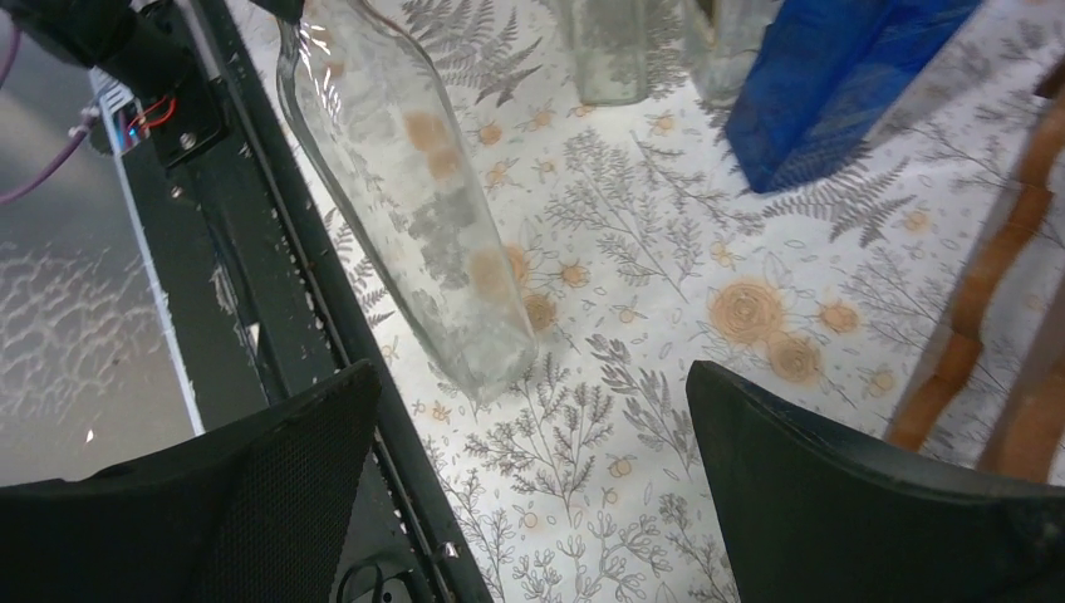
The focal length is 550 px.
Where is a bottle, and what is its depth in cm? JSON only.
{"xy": [367, 112], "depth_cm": 20.3}
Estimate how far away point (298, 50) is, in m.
0.192
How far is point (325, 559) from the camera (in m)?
0.113
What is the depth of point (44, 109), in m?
0.561
